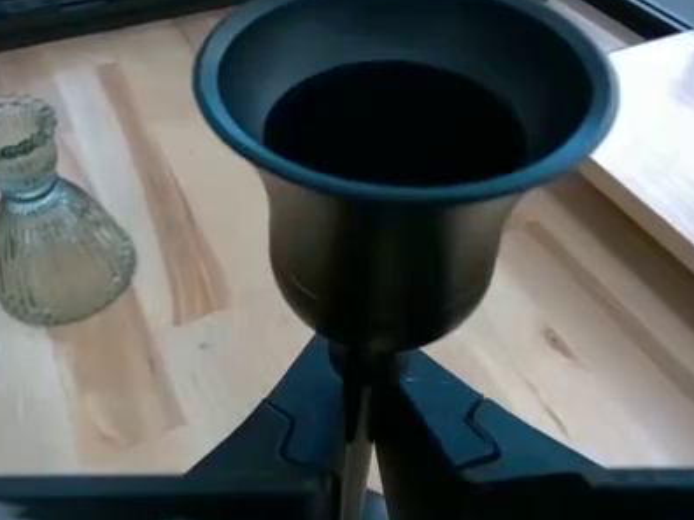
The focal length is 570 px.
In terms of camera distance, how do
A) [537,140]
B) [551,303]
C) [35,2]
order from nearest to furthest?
[537,140], [551,303], [35,2]

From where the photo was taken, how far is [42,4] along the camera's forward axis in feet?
1.35

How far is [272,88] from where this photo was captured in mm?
78

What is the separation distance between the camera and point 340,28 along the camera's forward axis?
0.265ft

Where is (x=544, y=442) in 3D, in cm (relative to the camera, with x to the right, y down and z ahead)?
(2.2, 2.1, 6.7)

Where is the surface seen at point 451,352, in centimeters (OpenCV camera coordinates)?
(4.9, 4.4, 27.6)

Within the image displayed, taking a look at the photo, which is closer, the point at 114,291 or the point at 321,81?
the point at 321,81

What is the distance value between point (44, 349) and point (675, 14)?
538mm

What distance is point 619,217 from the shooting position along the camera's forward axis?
0.35 m

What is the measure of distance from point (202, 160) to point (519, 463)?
320 millimetres

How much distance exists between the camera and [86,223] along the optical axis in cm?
26.1

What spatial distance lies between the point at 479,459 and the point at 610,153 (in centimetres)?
29.4

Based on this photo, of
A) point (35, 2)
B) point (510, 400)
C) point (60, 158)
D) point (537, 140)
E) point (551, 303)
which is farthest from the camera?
point (35, 2)

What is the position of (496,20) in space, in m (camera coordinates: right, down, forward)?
(0.020, -0.032, 0.078)

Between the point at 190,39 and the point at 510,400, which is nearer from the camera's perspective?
the point at 510,400

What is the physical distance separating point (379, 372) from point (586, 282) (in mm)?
258

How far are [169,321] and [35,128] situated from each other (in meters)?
0.10

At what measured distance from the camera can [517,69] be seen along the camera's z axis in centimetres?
7.8

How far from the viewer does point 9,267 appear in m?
0.25

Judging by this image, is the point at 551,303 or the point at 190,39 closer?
the point at 551,303

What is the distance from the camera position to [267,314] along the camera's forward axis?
28.0 cm

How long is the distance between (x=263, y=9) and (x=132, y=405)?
0.21 metres

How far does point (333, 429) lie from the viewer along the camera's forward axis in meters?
0.07
